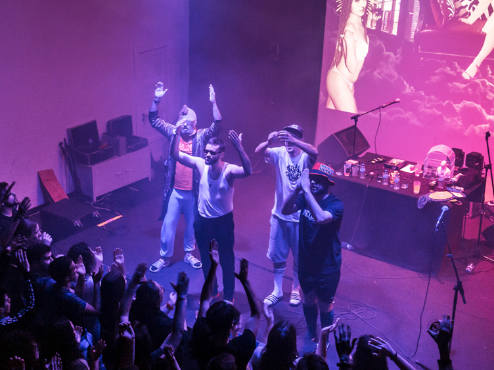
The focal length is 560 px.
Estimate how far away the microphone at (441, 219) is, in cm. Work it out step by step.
Edges: (446, 205), (437, 231)
Real size parallel to the image plane ≈ 27.5 cm
Size in pixels = √((446 - 437)² + (231 - 205)²) = 28 px
Distance from the camera = focal length · real size / size in pixels = 560 · 27.5 / 28 = 550.0 cm
